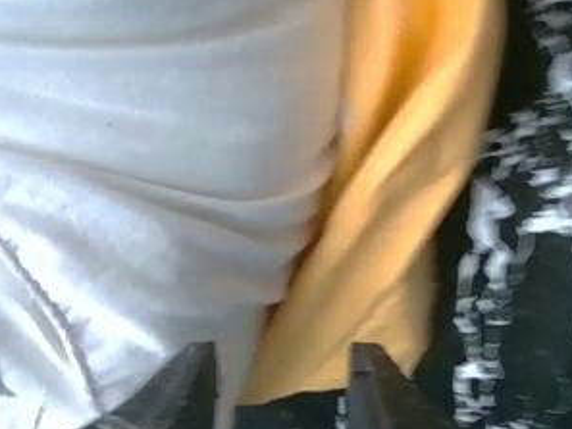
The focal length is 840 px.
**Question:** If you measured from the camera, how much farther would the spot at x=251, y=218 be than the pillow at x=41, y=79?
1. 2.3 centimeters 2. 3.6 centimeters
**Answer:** 2. 3.6 centimeters

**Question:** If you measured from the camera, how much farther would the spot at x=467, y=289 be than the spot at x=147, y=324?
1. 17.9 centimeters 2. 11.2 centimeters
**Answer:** 2. 11.2 centimeters

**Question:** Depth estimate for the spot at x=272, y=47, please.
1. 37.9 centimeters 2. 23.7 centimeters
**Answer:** 2. 23.7 centimeters

